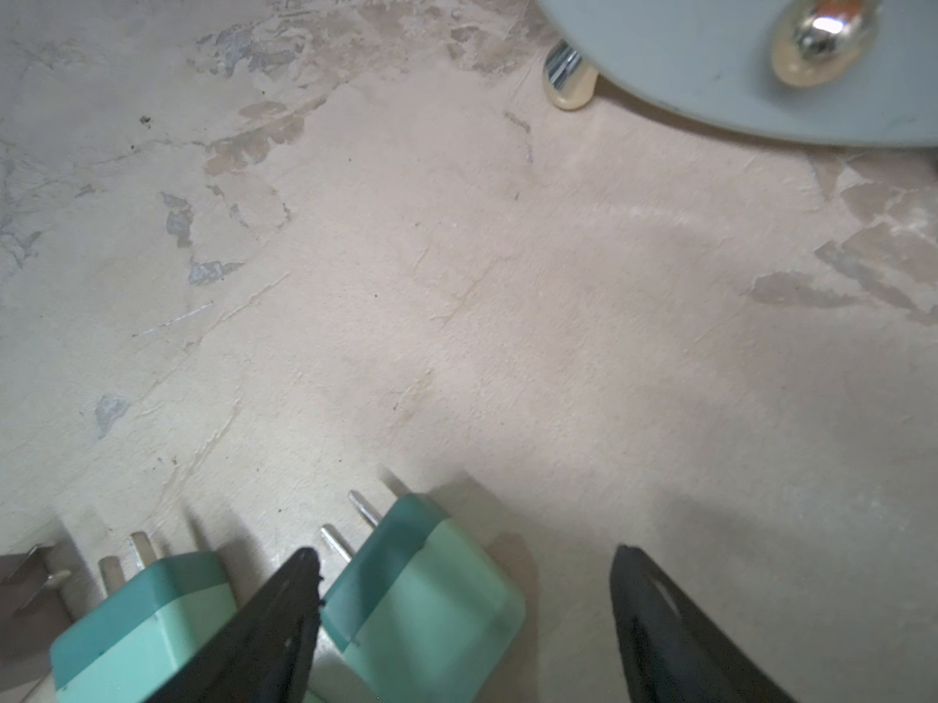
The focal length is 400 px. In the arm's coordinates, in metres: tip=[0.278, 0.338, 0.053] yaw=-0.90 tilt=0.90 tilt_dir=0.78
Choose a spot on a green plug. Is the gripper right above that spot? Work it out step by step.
Green plug: at (422, 602)
Going straight down, the gripper lands at: (473, 571)
Gap right in the picture ≈ -0.013 m
Gap up in the picture ≈ -0.006 m
Picture right, in the arm's axes = (cos(yaw), sin(yaw)) = (cos(-0.90), sin(-0.90)) = (0.622, -0.783)
Picture up, in the arm's axes = (-sin(yaw), cos(yaw)) = (0.783, 0.622)
Move = gap right × picture right + gap up × picture up = -0.013 × (0.622, -0.783) + (-0.006) × (0.783, 0.622) = (-0.013, 0.006) m
Target = tip + move = (0.278, 0.338) + (-0.013, 0.006) = (0.265, 0.344) m
Distance to move = √((-0.013)² + 0.006²) = 0.014 m
Lined up (within 0.02 m)? 0.014 < 0.02, so yes
